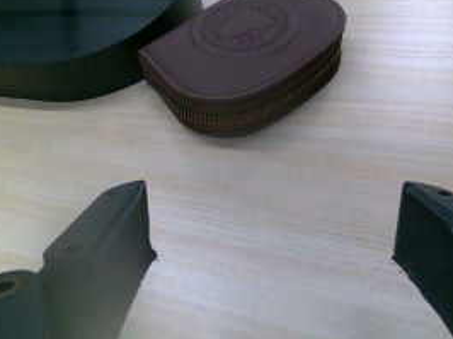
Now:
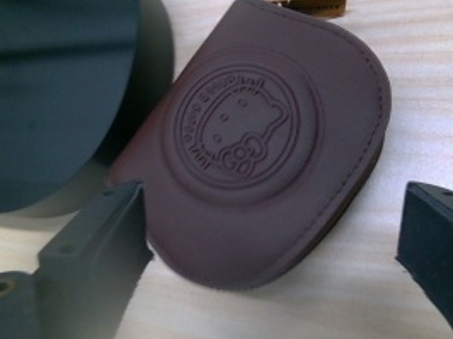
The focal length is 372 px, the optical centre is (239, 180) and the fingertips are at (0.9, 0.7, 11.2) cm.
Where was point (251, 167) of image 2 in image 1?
[251, 42]
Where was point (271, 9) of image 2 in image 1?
out of view
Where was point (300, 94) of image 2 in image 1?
[290, 14]
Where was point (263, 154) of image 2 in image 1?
[260, 37]
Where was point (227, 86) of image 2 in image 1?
[242, 8]
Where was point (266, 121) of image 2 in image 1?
[265, 23]
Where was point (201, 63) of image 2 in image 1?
out of view
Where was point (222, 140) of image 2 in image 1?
[233, 30]
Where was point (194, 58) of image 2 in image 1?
out of view
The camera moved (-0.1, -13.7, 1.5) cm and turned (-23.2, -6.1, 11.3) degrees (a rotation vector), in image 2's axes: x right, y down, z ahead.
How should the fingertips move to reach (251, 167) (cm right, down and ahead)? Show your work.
In image 1: (251, 42)
Lens distortion: small
Corrected for the turn = (251, 42) rotated by (23.2, 6.1, -11.3) degrees = (247, -179)
Disparity in y = -179 - 167 = -346 px
Pixels from centre = -179 - 180 = -359 px
Depth = (focal length * move down - pixels from centre * move ahead) / disparity = (372 * (-13.7) - (-359) * 1.5) / (-346) = (-5096.4 - (-538.5)) / (-346) = -4557.9 / (-346) = 13.2 cm
Right of the camera = (x - centre x) * depth / focal length = (251 - 239) * 13.2 / 372 = 0.4 cm
Down from the camera = (y - centre y) * depth / focal length = (167 - 180) * 13.2 / 372 = -0.5 cm
From the fingertips = (right, down, depth) - fingertips = (0.4, -0.5, 13.2) - (0.9, 0.7, 11.2) = (-0.5, -1.2, 2.0) cm
Between the fingers? no
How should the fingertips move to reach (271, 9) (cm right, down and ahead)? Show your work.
In image 1: out of view, so can't triangulate
Depth ≈ 14.3 cm
Right of the camera = (x - centre x) * depth / focal length = (271 - 239) * 14.3 / 372 = 1.2 cm
Down from the camera = (y - centre y) * depth / focal length = (9 - 180) * 14.3 / 372 = -6.6 cm
From the fingertips = (right, down, depth) - fingertips = (1.2, -6.6, 14.3) - (0.9, 0.7, 11.2) = (0.3, -7.3, 3.1) cm
Between the fingers? no
